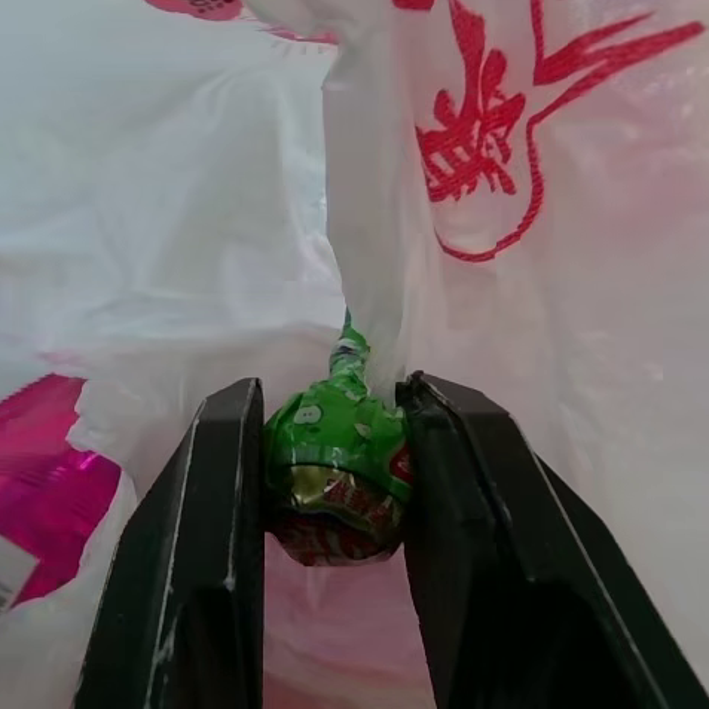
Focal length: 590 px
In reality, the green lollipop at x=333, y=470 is 0.018 m wide.
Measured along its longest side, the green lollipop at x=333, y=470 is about 0.033 m.
